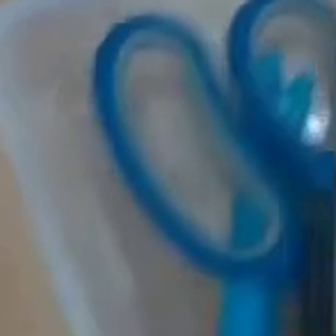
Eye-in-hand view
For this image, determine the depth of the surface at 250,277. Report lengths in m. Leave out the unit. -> 0.185
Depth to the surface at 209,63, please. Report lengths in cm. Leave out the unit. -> 19.7
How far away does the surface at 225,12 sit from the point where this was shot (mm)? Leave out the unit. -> 222
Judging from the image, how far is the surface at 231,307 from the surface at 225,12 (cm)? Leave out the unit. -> 8.7
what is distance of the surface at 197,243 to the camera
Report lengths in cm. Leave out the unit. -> 18.5
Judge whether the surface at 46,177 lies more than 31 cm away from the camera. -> nope
